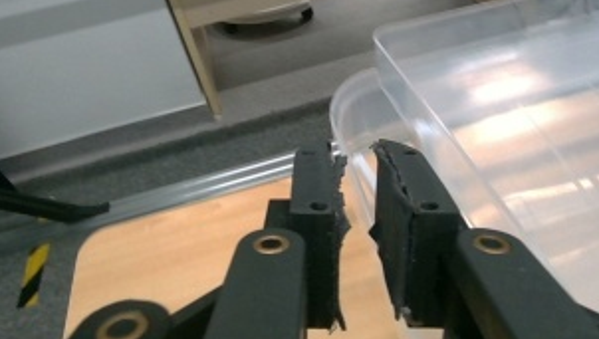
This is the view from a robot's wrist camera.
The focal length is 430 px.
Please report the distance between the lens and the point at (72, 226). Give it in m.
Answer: 1.223 m
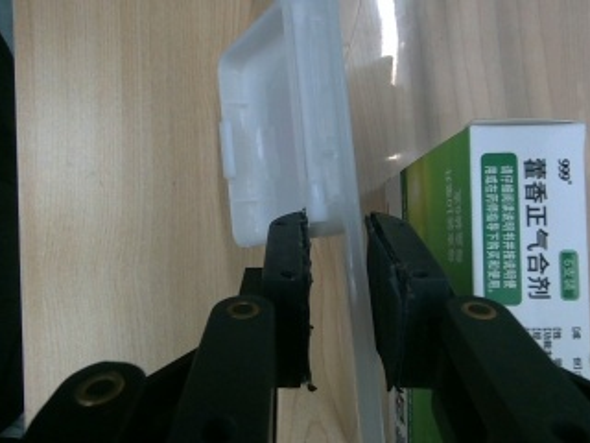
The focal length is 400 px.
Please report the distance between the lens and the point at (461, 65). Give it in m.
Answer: 0.195 m
